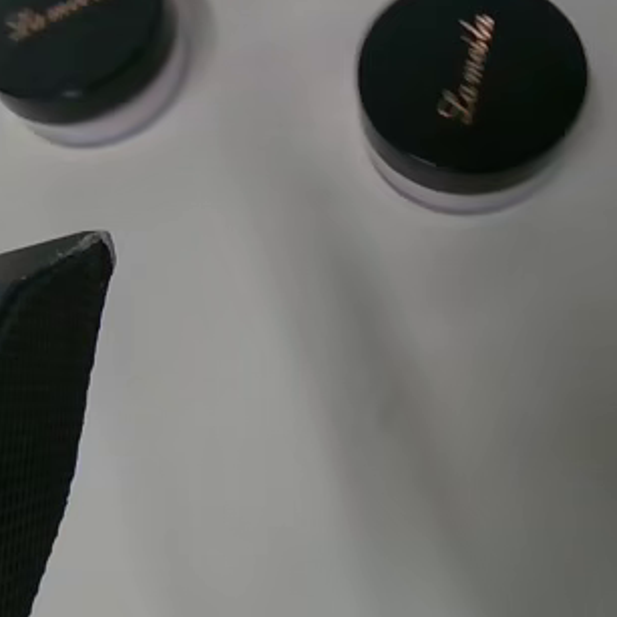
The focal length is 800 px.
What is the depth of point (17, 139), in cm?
22.0
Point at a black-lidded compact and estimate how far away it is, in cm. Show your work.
Position in the image: (471, 67)
Endpoints: (372, 25), (552, 150)
Span in pixels = sqrt((552 - 372)**2 + (150 - 25)**2) = 219 px
Actual span ~ 5.1 cm
Distance = focal length * actual span / span in pixels = 800 * 5.1 / 219 = 18.6 cm
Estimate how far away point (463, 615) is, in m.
0.152
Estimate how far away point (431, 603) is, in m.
0.155
